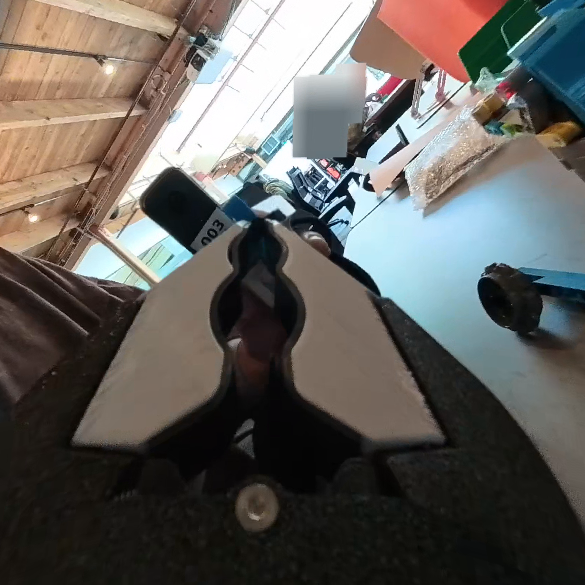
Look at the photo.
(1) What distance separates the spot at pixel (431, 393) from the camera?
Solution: Around 8 cm.
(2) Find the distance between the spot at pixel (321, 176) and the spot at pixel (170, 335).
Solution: Around 489 cm.
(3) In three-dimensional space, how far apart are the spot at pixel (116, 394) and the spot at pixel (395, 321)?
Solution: Around 6 cm.
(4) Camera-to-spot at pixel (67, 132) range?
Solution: Around 442 cm.
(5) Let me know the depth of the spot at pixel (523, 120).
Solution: Around 18 cm.
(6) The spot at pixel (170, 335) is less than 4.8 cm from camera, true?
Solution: No.
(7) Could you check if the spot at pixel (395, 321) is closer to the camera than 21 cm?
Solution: Yes.
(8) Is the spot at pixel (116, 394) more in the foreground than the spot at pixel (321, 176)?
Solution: Yes.
